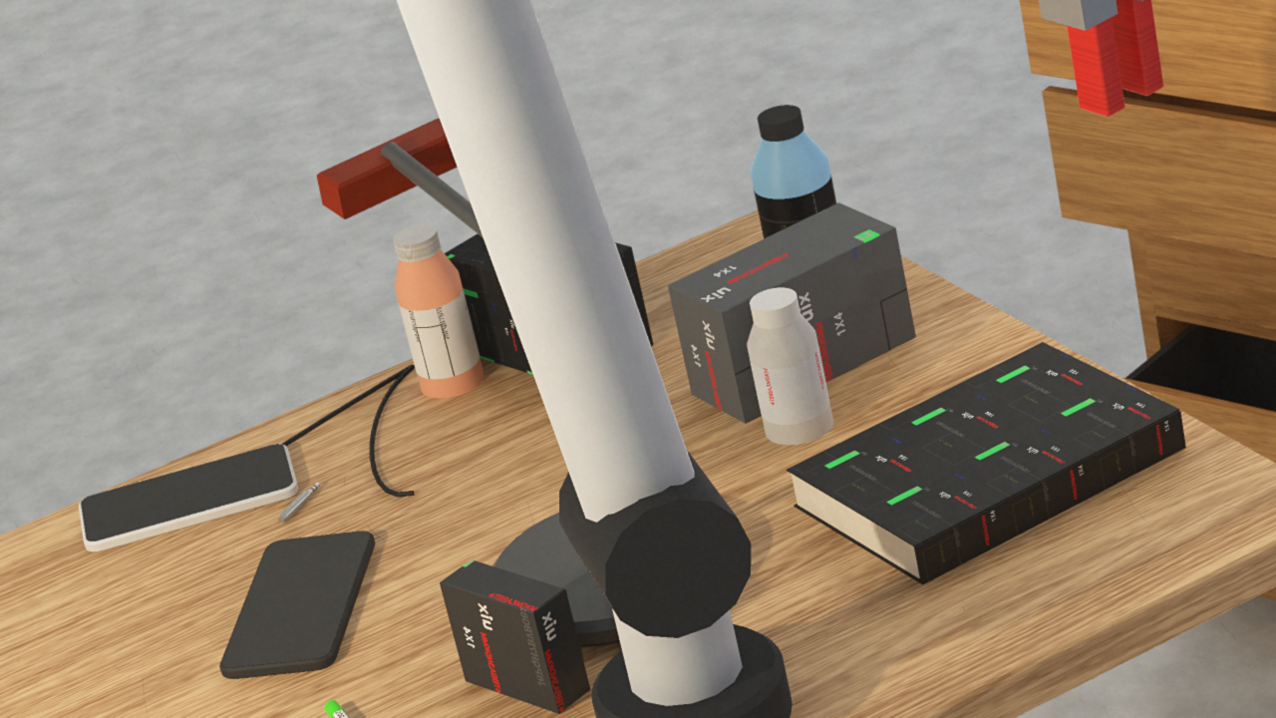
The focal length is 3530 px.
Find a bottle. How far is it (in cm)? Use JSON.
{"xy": [788, 370], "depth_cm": 221.7}
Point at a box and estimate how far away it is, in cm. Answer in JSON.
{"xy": [828, 287], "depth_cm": 228.3}
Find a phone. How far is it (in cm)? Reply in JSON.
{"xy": [298, 605], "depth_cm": 217.3}
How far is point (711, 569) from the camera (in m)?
1.89
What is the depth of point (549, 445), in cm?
230.7
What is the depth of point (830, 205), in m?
2.41
